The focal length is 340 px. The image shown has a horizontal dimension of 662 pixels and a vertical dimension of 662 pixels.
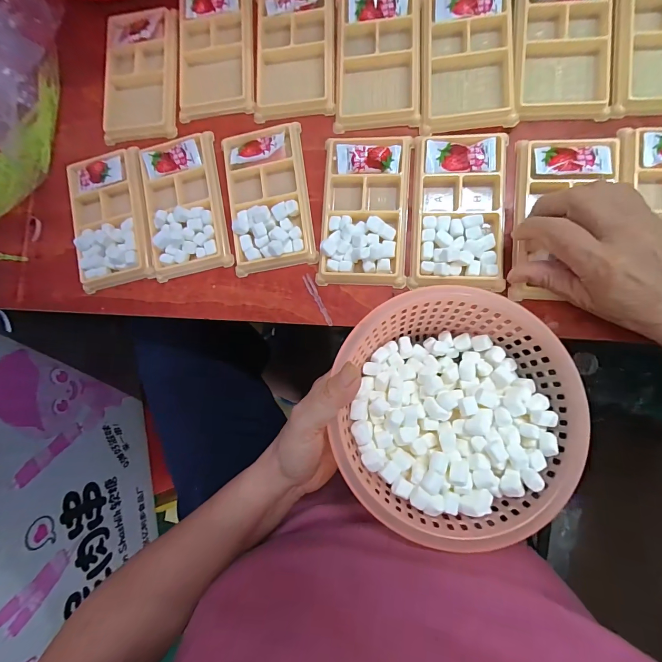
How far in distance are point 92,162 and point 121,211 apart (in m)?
0.050

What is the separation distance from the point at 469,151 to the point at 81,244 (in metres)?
0.378

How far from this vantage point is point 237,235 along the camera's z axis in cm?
32.2

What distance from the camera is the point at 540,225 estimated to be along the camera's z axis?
24.4 cm

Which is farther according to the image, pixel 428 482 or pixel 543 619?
pixel 428 482

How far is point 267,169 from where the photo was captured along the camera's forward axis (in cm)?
32.5

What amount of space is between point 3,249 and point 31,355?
0.158m

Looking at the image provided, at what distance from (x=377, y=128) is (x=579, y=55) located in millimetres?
179

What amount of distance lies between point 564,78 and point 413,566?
40.7 cm

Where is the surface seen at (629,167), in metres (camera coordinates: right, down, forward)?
(0.242, -0.132, 0.275)

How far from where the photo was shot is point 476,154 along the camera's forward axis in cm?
29.2

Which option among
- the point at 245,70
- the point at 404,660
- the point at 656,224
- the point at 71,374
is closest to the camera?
the point at 404,660

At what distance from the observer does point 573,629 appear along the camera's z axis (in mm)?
181

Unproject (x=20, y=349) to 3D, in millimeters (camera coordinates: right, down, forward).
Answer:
(-405, 23, 453)

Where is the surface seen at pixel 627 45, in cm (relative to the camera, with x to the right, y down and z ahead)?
(24.7, -23.8, 28.1)

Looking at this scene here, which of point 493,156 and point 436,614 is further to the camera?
point 493,156

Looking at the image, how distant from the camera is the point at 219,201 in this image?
335 mm

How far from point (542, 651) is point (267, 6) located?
0.530m

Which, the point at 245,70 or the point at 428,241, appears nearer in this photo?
the point at 428,241

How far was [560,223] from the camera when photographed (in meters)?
0.236

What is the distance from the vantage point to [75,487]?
48.2cm

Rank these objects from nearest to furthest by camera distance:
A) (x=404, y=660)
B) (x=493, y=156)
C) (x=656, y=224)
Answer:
(x=404, y=660) < (x=656, y=224) < (x=493, y=156)

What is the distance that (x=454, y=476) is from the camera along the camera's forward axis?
24.3 cm
